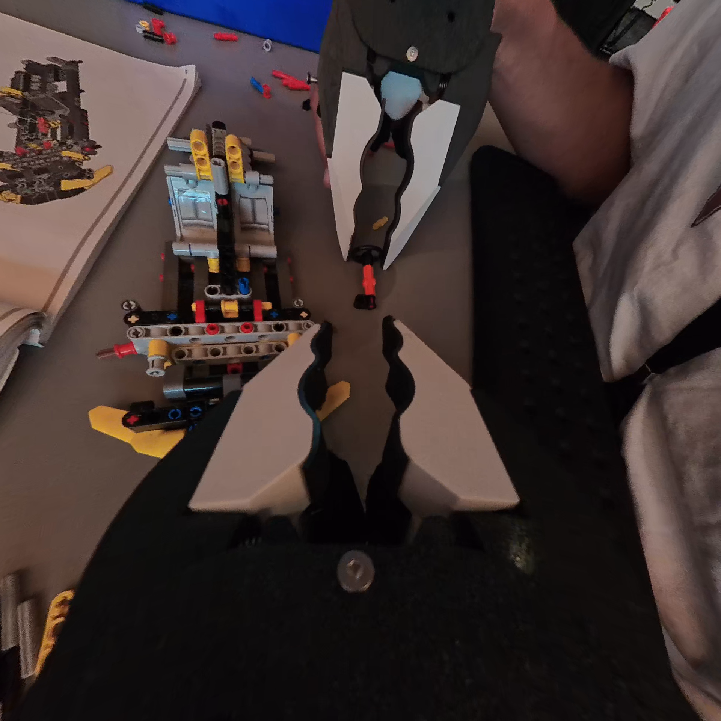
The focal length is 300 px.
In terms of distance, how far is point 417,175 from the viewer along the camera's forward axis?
19.0cm

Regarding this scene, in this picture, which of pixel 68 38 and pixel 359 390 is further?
pixel 68 38

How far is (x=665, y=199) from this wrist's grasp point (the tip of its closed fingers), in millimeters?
250

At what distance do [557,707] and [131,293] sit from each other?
0.736 feet

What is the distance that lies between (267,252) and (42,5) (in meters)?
0.333

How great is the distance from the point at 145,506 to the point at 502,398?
184 millimetres

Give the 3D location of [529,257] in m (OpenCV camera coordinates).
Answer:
(0.144, -0.088, 0.257)

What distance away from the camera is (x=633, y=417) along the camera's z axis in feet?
0.685

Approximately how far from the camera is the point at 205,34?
30.8 cm

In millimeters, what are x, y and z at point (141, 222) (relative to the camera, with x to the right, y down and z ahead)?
(-142, -90, 197)

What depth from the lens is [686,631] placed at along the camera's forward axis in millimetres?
177

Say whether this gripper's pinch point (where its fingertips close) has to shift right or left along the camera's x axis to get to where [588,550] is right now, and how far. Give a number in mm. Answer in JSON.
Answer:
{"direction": "right", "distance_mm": 42}

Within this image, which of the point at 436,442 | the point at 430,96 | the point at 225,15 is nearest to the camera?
the point at 436,442

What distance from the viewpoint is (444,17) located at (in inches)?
5.96

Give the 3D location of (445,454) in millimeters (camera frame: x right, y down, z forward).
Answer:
(21, 23, 74)

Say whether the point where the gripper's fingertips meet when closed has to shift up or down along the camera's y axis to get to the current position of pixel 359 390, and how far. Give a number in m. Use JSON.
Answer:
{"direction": "down", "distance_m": 0.033}

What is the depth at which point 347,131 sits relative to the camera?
0.177m

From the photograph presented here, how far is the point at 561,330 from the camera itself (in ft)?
0.746

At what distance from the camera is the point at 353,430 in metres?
0.175

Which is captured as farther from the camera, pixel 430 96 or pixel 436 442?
pixel 430 96

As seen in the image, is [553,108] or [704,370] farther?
[553,108]

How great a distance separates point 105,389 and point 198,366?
46 mm

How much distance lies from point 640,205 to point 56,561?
42.2cm

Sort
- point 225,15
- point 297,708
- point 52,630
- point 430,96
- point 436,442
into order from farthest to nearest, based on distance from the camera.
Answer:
point 225,15
point 430,96
point 52,630
point 436,442
point 297,708

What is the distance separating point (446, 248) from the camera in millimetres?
265

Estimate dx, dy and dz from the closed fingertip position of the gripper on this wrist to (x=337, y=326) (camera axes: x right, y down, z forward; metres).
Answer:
(-0.015, -0.008, 0.050)

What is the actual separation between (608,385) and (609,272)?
98 mm
